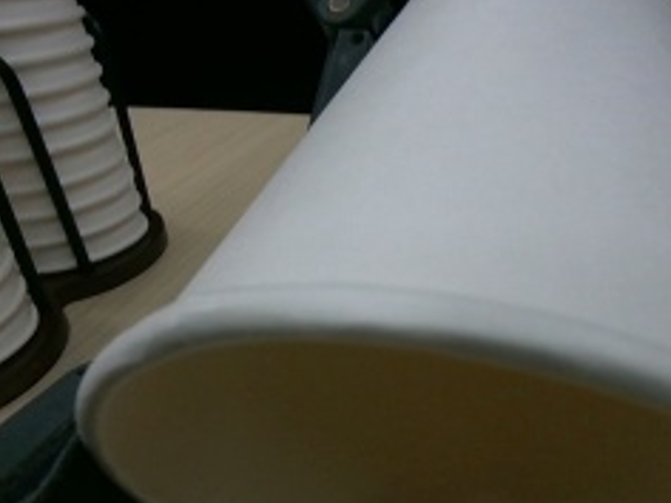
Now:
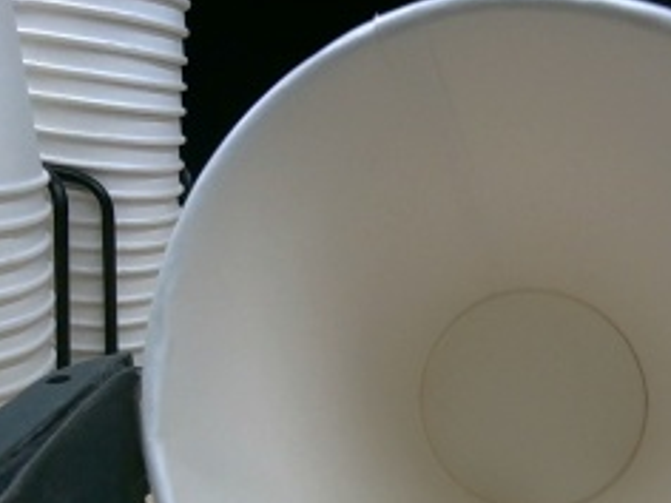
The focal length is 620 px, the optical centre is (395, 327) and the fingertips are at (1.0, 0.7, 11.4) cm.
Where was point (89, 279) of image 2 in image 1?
[21, 167]
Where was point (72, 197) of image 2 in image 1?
out of view
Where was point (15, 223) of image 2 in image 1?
out of view
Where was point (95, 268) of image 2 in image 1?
[23, 153]
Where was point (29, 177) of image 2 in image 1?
out of view
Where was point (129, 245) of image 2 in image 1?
[51, 119]
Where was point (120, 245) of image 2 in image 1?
[42, 121]
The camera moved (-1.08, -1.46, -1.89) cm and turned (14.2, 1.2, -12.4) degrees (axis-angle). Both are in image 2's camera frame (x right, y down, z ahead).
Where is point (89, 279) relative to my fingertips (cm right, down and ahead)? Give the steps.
Same point in image 1: (21, 167)
Lens distortion: small
Without the rotation = (21, 167) rotated by (-14.2, -1.2, 12.4) degrees = (47, 248)
Parallax in x = 47 − 89 = -42 px
Pixels from centre = 47 − 395 = -348 px
Depth = (focal length × move right − pixels from centre × move ahead) ÷ parallax = (620 × (-1.08) − (-348) × (-1.89)) ÷ (-42) = (-669.6 − 657.72) ÷ (-42) = -1327.32 ÷ (-42) = 31.6 cm
Right of the camera ≈ -15.8 cm
Down from the camera ≈ -2.5 cm
From the fingertips = (right, down, depth) − fingertips = (-15.8, -2.5, 31.6) − (1.0, 0.7, 11.4) = (-16.8, -3.2, 20.2) cm
Would the fingertips close on that exact spot? no
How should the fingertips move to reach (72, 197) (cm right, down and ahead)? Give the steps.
Same point in image 1: out of view, so can't triangulate
Depth ≈ 29.3 cm
Right of the camera = (x − centre x) × depth ÷ focal length = (72 − 395) × 29.3 ÷ 620 = -15.3 cm
Down from the camera = (y − centre y) × depth ÷ focal length = (197 − 327) × 29.3 ÷ 620 = -6.1 cm
From the fingertips = (right, down, depth) − fingertips = (-15.3, -6.1, 29.3) − (1.0, 0.7, 11.4) = (-16.3, -6.8, 17.9) cm
Would the fingertips close on that exact spot? no
